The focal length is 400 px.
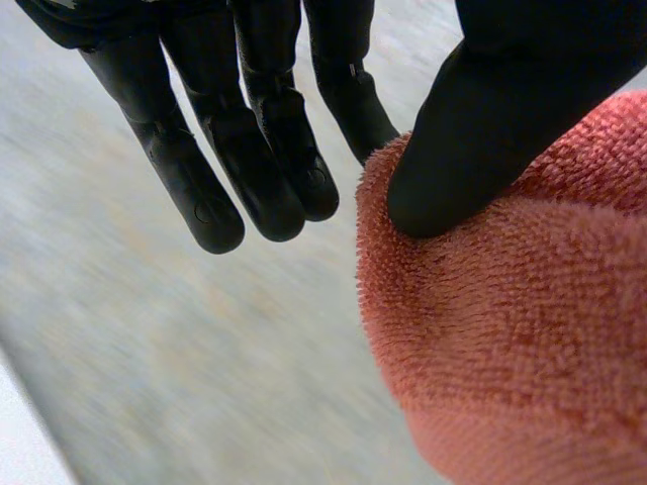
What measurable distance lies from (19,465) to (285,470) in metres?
0.330

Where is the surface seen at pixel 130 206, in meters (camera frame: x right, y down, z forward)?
(-0.282, -0.057, 0.576)

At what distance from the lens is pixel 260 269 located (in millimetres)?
567

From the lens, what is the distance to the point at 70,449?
504 millimetres

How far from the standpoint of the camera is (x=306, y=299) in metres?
0.561

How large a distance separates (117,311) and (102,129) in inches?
10.92

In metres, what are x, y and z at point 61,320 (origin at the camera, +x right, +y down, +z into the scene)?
(-0.359, 0.102, 0.537)

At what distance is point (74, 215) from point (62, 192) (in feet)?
0.135

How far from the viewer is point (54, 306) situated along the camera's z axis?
0.540 meters

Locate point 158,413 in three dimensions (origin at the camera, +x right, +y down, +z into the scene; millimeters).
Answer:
(-219, 221, 519)

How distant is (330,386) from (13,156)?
0.570 m

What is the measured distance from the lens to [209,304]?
1.813 feet

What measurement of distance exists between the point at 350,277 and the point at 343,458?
0.789ft

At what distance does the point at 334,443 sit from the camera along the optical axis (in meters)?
0.522

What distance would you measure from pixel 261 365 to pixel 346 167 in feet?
1.032

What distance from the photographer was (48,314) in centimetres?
53.8

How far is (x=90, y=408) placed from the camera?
51.6 centimetres

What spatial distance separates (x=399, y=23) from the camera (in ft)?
2.118
